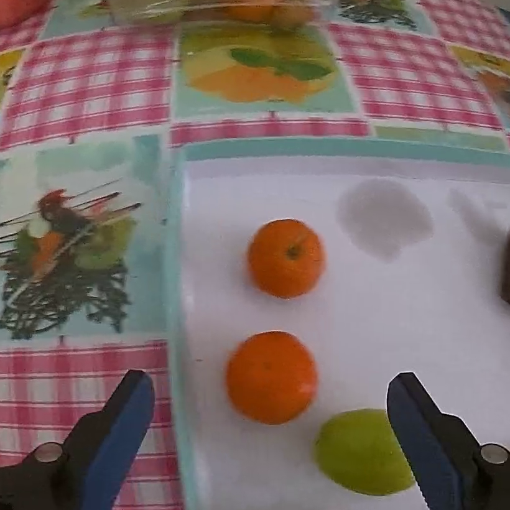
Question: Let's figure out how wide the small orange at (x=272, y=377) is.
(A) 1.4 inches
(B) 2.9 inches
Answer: A

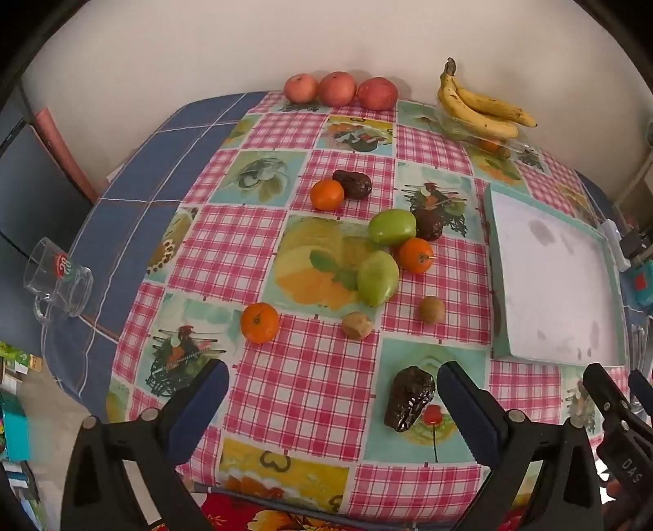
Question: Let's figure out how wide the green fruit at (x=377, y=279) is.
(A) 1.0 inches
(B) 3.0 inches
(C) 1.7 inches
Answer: C

